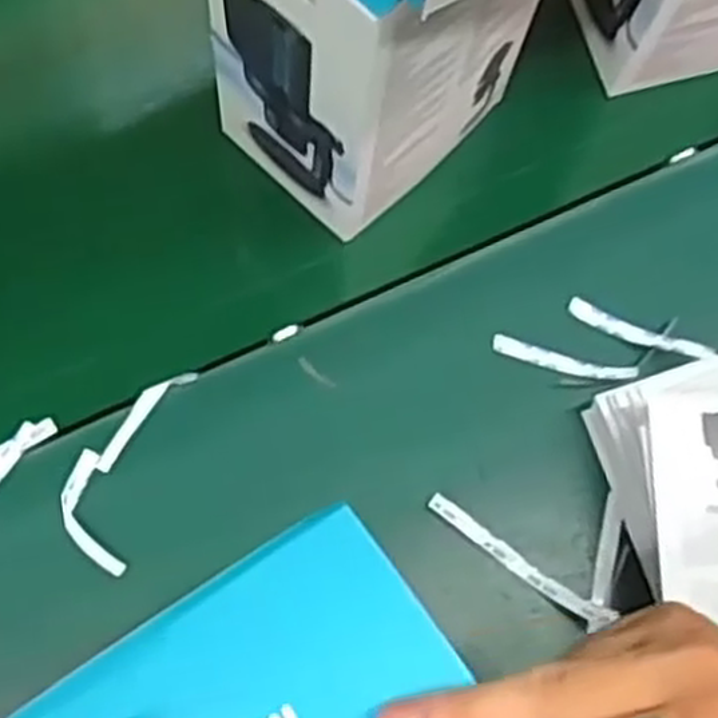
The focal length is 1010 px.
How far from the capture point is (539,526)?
0.593 metres

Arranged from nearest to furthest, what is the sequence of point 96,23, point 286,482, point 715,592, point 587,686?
point 587,686 < point 715,592 < point 286,482 < point 96,23

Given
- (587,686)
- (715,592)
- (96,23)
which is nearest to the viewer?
(587,686)

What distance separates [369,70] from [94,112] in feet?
3.983

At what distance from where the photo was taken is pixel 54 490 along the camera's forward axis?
56.9 cm

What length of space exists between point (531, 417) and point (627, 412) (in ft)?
0.189

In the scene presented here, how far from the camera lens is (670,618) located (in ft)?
1.078

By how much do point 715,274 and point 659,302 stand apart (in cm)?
4.3

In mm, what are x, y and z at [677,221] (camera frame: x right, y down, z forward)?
(201, -87, 659)

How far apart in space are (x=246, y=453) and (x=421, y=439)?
10.3cm

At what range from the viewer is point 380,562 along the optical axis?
337mm

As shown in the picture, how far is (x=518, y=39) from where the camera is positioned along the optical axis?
0.599 m

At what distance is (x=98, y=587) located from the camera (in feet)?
1.842

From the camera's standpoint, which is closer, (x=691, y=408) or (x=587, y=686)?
(x=587, y=686)

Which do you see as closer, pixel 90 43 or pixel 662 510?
pixel 662 510

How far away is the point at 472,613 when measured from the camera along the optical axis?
58.9 cm

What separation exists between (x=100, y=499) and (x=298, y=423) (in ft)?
0.404

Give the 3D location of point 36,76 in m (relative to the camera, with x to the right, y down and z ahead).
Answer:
(-0.501, -0.438, 1.532)

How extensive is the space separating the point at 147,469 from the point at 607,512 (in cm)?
26.7

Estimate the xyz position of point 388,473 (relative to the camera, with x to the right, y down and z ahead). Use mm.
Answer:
(16, 67, 595)

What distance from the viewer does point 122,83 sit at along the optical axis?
154.8 centimetres

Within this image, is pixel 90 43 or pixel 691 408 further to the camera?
pixel 90 43

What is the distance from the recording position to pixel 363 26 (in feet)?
1.416
